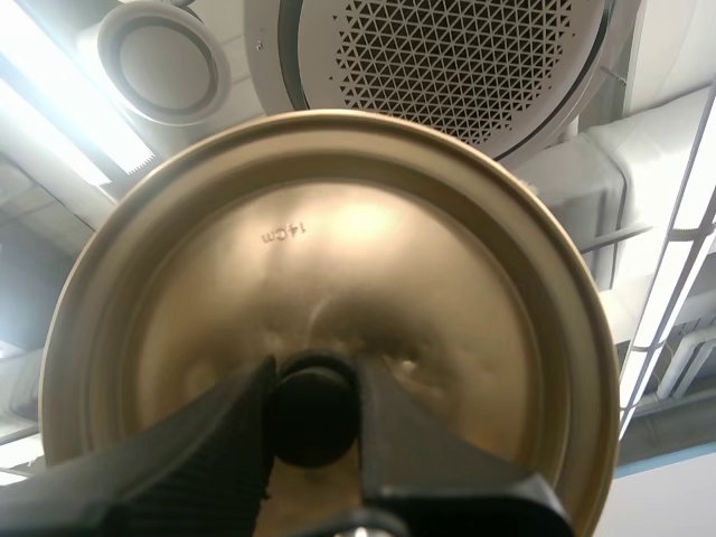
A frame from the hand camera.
Say whether pixel (669,173) sits closer to the lens than pixel (309,40) does. no
Report the depth value at pixel (647,358). In centimeters, please. 300.2
What depth would a depth sensor at the camera report for pixel (65,113) in centimeters? 89.6
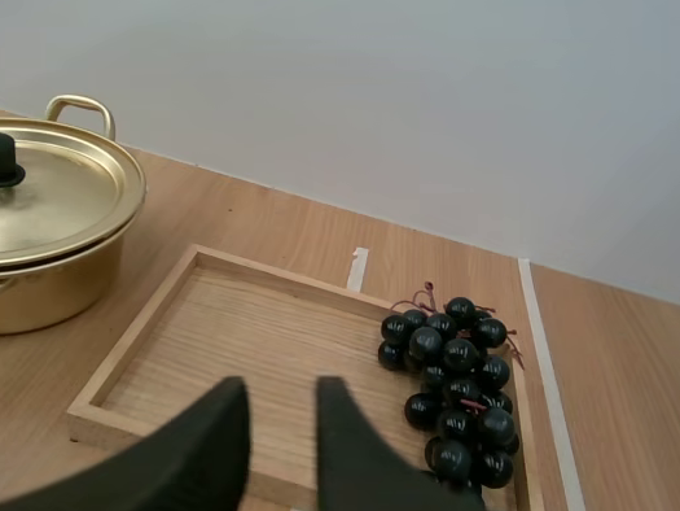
Say whether the pot at (14,223) sits closer to the lens than the tray at (222,332) does. yes
Report the depth value at pixel (653,227). In centimeters, please. 47.6
What depth would a depth sensor at the camera report for pixel (314,179) in centimeters? 50.7
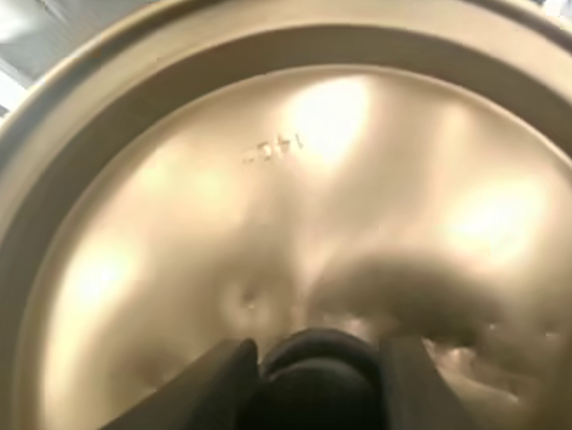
Report the depth value at the lid at (345,161). In centimeters, please. 14.3
What depth would a depth sensor at the camera report for pixel (133,338) in centimeters? 14.8
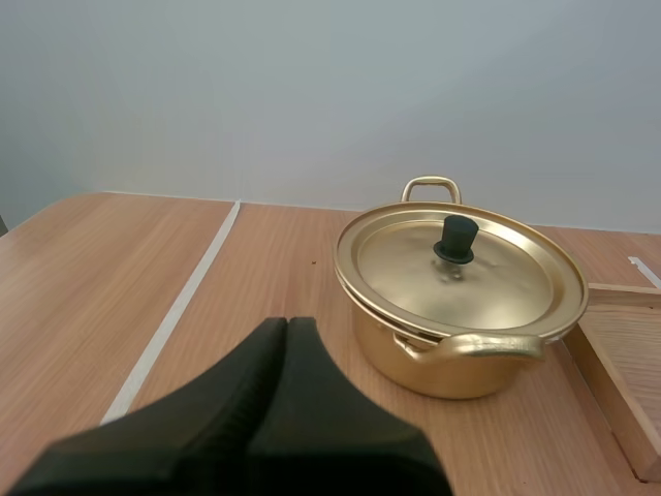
Report the depth value at the pot at (454,300). In centimeters, please. 24.5
What depth would a depth sensor at the camera report for pixel (94,342) in centimeters? 29.5
